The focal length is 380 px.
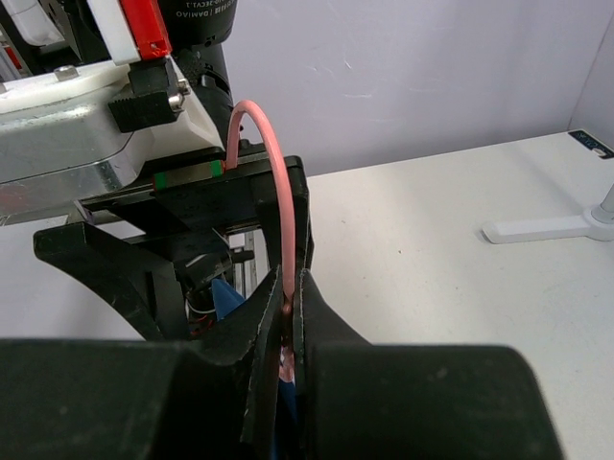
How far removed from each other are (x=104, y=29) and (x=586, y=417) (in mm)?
539

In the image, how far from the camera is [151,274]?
194mm

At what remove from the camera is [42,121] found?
0.294 feet

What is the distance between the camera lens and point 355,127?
30.11 inches

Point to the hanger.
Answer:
(280, 181)

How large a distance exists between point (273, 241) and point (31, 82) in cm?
10.3

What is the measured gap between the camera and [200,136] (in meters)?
0.146

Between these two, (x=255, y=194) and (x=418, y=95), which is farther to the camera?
(x=418, y=95)

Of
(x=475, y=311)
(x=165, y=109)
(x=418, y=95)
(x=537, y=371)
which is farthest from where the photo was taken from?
(x=418, y=95)

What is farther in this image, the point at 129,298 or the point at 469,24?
the point at 469,24

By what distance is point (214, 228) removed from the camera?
199 millimetres

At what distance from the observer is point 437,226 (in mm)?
645

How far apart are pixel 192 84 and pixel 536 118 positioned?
0.854 metres

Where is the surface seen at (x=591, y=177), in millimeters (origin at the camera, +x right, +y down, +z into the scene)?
(527, -108, 689)

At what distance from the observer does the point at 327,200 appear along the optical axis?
0.727 meters

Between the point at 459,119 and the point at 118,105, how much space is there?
2.653ft

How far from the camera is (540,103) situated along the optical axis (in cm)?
78.6

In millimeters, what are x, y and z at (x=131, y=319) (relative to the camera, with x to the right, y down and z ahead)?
(-86, 41, 183)
